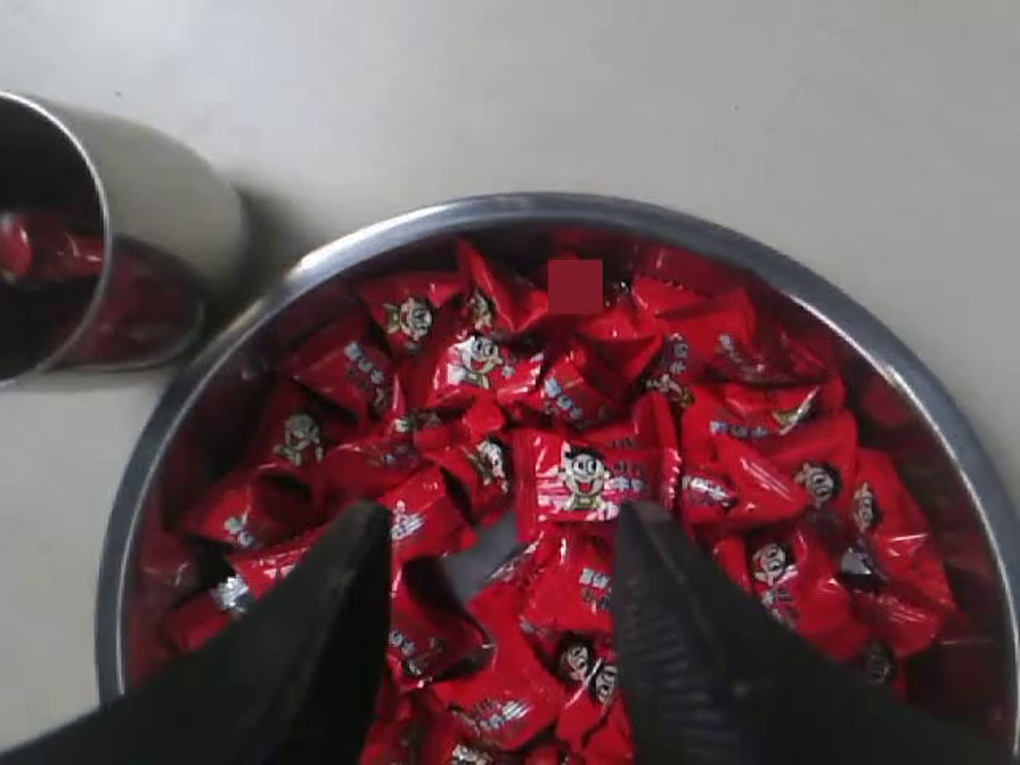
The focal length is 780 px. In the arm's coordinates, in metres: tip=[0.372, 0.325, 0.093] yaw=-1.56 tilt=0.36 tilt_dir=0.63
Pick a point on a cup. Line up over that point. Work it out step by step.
Cup: at (153, 209)
Spot straight below the gripper: (565, 457)
Error right in the picture ≈ -0.090 m
Error up in the picture ≈ 0.058 m
Picture right, in the arm's axes = (cos(yaw), sin(yaw)) = (cos(-1.56), sin(-1.56)) = (0.011, -1.000)
Picture up, in the arm's axes = (-sin(yaw), cos(yaw)) = (1.000, 0.011)
Move = error right × picture right + error up × picture up = -0.090 × (0.011, -1.000) + 0.058 × (1.000, 0.011) = (0.057, 0.091) m
New position = tip + move = (0.372, 0.325) + (0.057, 0.091) = (0.429, 0.416) m
Length of the move = √(0.057² + 0.091²) = 0.107 m
Already lined up (within 0.02 m)? 0.107 ≥ 0.02, so no
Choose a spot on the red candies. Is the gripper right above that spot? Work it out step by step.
Red candies: at (582, 469)
Spot straight below the gripper: (565, 457)
Error right in the picture ≈ 0.005 m
Error up in the picture ≈ -0.002 m
Picture right, in the arm's axes = (cos(yaw), sin(yaw)) = (cos(-1.56), sin(-1.56)) = (0.011, -1.000)
Picture up, in the arm's axes = (-sin(yaw), cos(yaw)) = (1.000, 0.011)
Move = error right × picture right + error up × picture up = 0.005 × (0.011, -1.000) + (-0.002) × (1.000, 0.011) = (-0.002, -0.005) m
New position = tip + move = (0.372, 0.325) + (-0.002, -0.005) = (0.370, 0.320) m
Length of the move = √((-0.002)² + (-0.005)²) = 0.005 m
Lined up (within 0.02 m)? 0.005 < 0.02, so yes
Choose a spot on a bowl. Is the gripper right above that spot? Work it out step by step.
Bowl: at (941, 432)
Spot straight below the gripper: (565, 457)
Error right in the picture ≈ 0.086 m
Error up in the picture ≈ 0.012 m
Picture right, in the arm's axes = (cos(yaw), sin(yaw)) = (cos(-1.56), sin(-1.56)) = (0.011, -1.000)
Picture up, in the arm's axes = (-sin(yaw), cos(yaw)) = (1.000, 0.011)
Move = error right × picture right + error up × picture up = 0.086 × (0.011, -1.000) + 0.012 × (1.000, 0.011) = (0.013, -0.086) m
New position = tip + move = (0.372, 0.325) + (0.013, -0.086) = (0.385, 0.239) m
Length of the move = √(0.013² + (-0.086)²) = 0.087 m
Lined up (within 0.02 m)? 0.087 ≥ 0.02, so no
